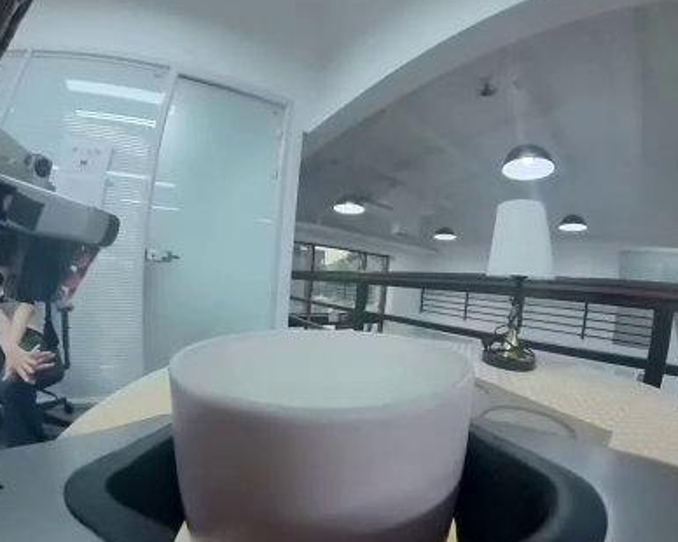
viewer distance to the point at 269,159	6.0 ft.
point-to-point distance the point at 371,104–the point at 346,56	2.1 ft.
the point at 194,327 depth from viewpoint	5.4 ft.
camera range to the point at 371,104	5.5 ft.
sensor-to-point at 226,313 distance	5.8 ft.
distance from camera to the point at 346,56	6.0 ft.
